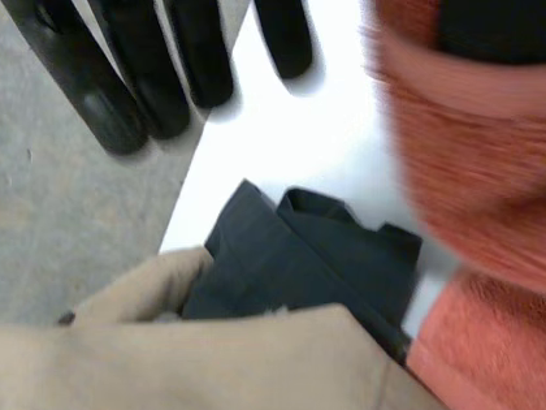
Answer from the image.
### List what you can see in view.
Black gripper fingers, dark fabric, tan fabric, orange-red fabric, white surface, grey floor

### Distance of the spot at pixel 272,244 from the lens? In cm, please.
Around 25.4 cm.

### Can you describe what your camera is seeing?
Black gripper fingers reach in from the top over a white surface with dark, tan and orange-red fabric items on it, and a grey floor is visible to the left.

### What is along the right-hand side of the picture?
It is a fuzzy orange-red fabric item, possibly a towel or garment.

